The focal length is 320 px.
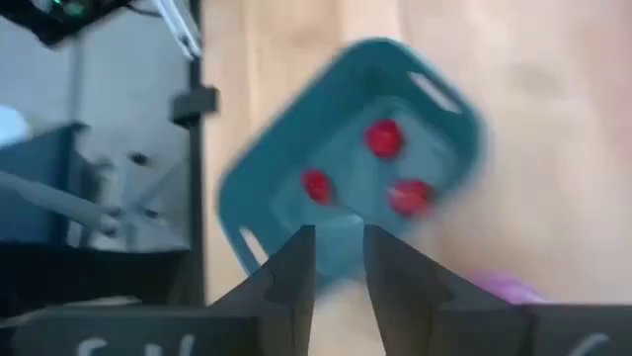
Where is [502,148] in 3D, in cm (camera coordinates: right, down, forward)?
(11.7, -2.0, 19.8)

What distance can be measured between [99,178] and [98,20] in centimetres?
78.1

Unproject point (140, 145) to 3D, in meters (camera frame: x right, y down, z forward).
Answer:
(-0.821, -0.163, 1.510)

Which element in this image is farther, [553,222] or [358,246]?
[358,246]

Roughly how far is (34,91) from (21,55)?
383mm

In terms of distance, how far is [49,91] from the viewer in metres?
1.96

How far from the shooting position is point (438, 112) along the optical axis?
7.57 inches

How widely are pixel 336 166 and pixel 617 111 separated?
168 mm

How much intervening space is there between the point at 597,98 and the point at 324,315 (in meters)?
0.22

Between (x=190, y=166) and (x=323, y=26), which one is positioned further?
(x=190, y=166)

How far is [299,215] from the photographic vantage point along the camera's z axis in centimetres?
24.7

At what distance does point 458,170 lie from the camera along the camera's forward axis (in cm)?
18.6

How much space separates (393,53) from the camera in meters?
0.18

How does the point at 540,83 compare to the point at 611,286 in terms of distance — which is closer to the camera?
the point at 611,286

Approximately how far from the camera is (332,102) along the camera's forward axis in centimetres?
21.4

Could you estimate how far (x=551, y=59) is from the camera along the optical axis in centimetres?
19.4

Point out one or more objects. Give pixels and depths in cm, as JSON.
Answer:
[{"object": "tupperware", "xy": [345, 169], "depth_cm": 23.7}]

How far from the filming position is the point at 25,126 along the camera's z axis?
1.98 meters
